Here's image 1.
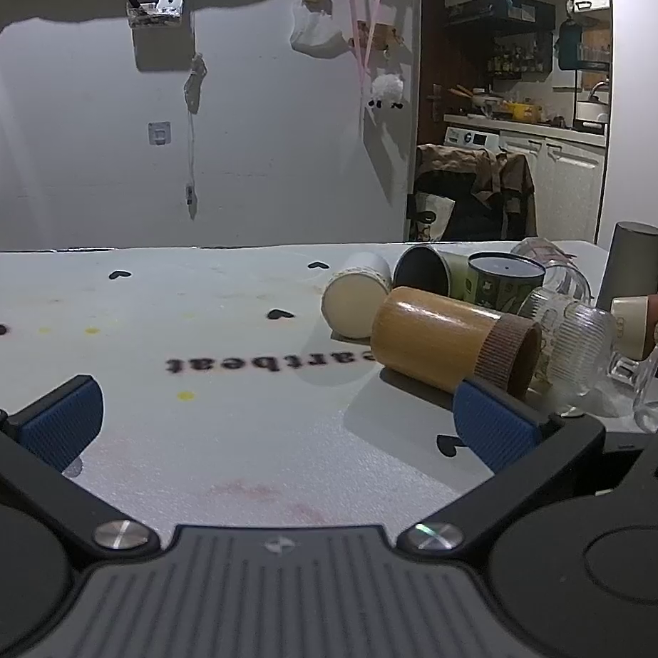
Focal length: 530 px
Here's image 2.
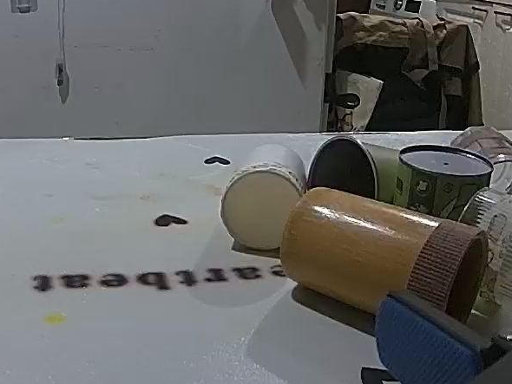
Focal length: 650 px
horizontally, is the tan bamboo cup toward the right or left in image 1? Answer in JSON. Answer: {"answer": "right"}
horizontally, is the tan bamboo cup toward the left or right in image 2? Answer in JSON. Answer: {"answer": "right"}
